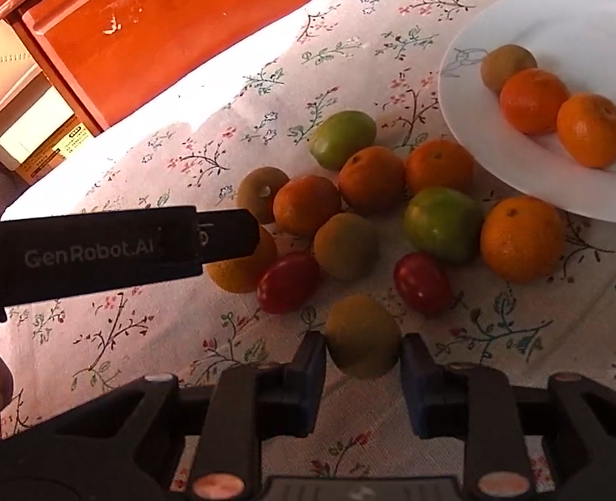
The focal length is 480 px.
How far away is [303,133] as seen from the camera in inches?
11.12

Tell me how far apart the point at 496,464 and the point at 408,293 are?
0.391 feet

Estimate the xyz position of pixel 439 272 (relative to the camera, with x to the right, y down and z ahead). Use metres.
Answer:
(0.049, 0.008, 0.176)

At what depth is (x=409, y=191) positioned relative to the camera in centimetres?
21.3

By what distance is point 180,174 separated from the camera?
1.008 ft

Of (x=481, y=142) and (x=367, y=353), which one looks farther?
(x=481, y=142)

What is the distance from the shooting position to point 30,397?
23.5 cm

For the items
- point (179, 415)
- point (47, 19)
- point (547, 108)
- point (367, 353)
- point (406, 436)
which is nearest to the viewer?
point (179, 415)

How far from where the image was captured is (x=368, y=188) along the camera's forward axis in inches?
8.23

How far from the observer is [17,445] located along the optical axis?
6.2 centimetres

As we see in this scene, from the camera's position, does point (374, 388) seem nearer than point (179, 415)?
No

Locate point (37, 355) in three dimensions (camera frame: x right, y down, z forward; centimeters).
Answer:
(-16.4, 6.3, 25.6)

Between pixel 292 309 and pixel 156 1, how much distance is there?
11.78 inches

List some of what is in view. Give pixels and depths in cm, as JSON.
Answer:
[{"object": "brown kiwi", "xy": [361, 332], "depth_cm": 13.5}, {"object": "white plate", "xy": [615, 12], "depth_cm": 22.6}]

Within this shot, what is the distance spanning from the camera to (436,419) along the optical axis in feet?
0.302

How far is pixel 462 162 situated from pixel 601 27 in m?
0.145

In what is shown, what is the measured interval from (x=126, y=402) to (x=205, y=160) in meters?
0.237

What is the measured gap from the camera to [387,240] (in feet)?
0.684
